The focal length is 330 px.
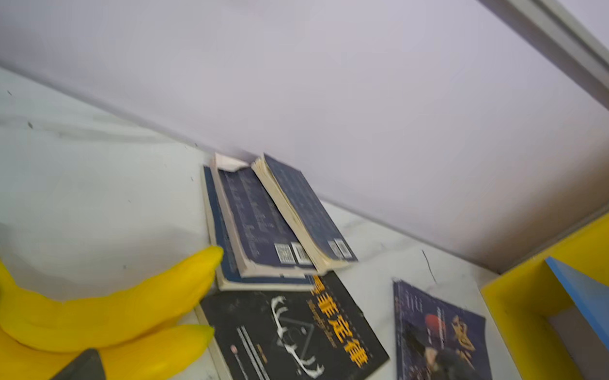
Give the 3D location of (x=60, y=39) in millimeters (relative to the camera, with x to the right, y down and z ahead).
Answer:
(-332, -192, 408)

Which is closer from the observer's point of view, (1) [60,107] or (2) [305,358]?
(2) [305,358]

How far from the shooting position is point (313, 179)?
623 millimetres

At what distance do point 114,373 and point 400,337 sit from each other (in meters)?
0.380

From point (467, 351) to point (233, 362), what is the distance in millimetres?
387

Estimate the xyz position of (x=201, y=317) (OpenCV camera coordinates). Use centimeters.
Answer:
(-10.7, 12.2, 32.9)

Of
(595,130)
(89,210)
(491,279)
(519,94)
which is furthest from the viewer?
(491,279)

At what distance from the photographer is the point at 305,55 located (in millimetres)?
463

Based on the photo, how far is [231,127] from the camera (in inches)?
20.80

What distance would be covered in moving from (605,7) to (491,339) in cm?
50.7

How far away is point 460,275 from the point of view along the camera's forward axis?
719 mm

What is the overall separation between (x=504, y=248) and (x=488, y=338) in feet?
0.880

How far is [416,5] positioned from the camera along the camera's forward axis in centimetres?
43.7

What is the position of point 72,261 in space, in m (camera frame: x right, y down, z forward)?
(-0.226, 0.065, 0.298)

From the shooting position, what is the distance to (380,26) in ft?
1.476

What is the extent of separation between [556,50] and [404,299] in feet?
1.320

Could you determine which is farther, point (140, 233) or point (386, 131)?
point (386, 131)

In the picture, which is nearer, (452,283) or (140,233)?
(140,233)

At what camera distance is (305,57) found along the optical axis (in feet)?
1.530

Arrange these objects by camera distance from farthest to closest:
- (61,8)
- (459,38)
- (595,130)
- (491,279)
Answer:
(491,279) > (595,130) > (459,38) > (61,8)

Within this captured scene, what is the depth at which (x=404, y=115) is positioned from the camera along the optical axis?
21.63 inches

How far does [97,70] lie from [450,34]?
0.499 m

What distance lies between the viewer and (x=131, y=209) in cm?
36.8
